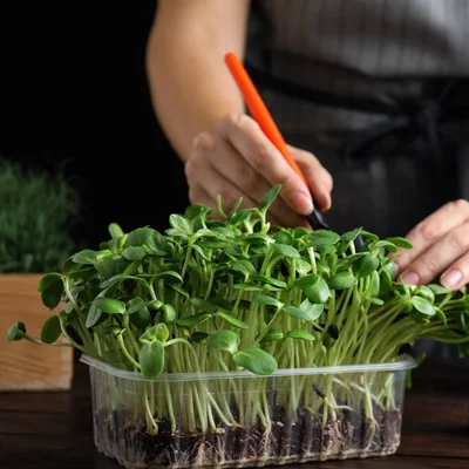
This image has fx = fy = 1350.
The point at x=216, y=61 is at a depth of 1.12 m.
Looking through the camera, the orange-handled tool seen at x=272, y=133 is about 0.89 m away.
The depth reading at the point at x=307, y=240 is 0.73 m.
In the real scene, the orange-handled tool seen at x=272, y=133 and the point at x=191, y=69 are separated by 0.23 m, point to point.
